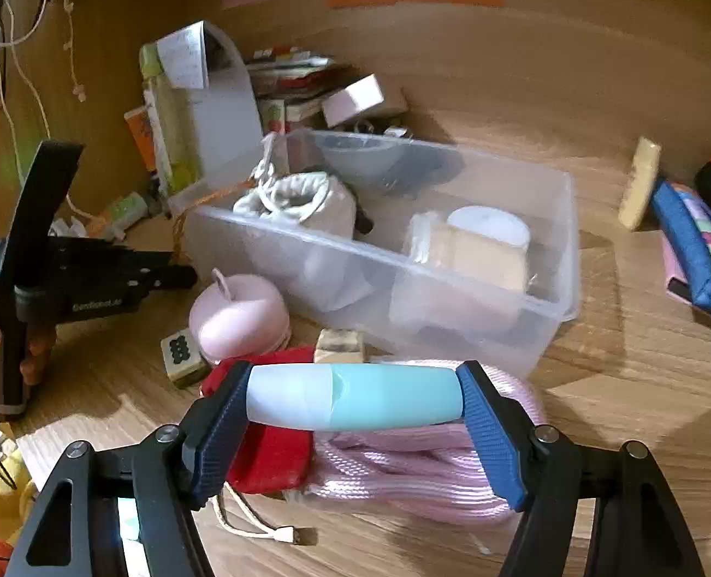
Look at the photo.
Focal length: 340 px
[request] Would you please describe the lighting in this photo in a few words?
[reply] Warm indoor light with soft shadows
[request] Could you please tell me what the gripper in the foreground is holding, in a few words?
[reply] A white and light-blue tube-shaped object
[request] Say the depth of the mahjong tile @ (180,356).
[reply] about 18.4 cm
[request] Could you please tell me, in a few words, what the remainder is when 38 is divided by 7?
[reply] The remainder is 3
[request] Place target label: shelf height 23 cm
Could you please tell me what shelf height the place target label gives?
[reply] The label gives a shelf height of 23 cm.
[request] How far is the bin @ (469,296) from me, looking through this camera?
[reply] about 13.5 cm
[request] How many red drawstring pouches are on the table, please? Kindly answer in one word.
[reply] One
